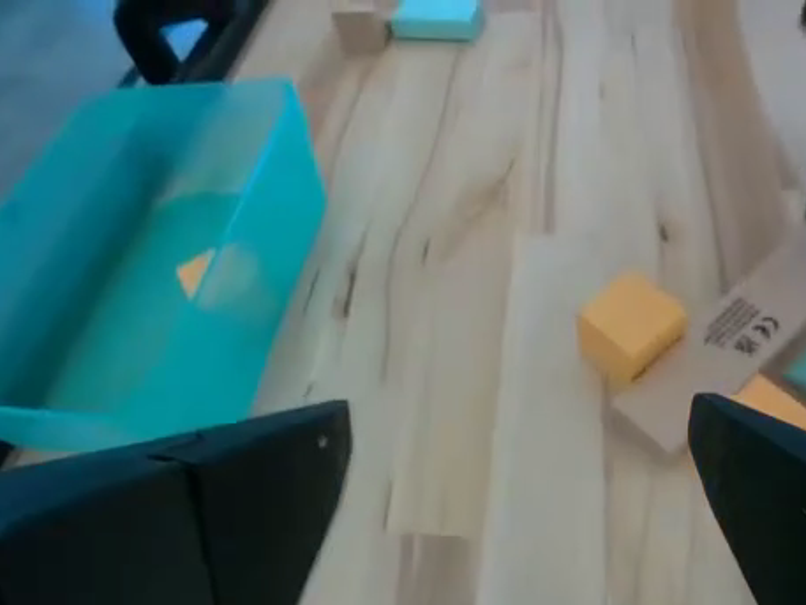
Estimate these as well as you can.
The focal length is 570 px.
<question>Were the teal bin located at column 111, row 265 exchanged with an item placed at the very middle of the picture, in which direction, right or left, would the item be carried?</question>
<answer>left</answer>
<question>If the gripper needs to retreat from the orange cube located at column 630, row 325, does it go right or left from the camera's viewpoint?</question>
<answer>left</answer>
